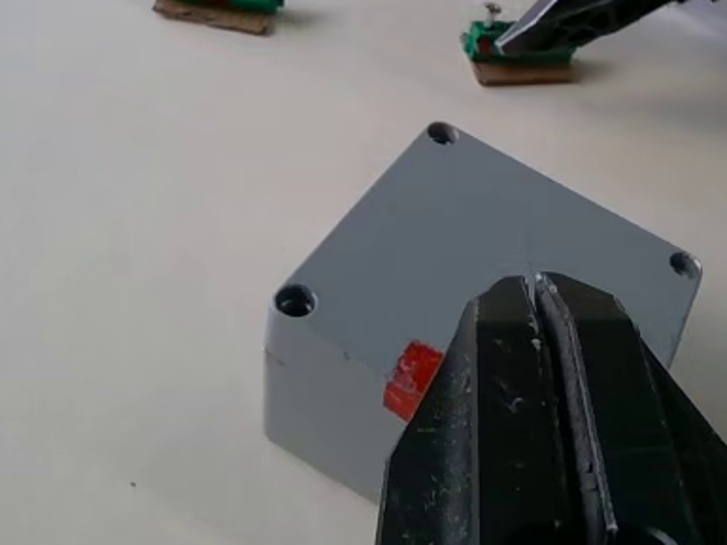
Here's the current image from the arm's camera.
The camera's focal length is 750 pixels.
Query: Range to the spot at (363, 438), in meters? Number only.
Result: 0.165
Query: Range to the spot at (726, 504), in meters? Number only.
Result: 0.060
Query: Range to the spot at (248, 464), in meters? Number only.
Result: 0.189
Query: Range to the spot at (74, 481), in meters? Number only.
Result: 0.183
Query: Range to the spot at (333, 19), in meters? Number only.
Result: 0.303
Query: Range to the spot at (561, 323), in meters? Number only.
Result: 0.076
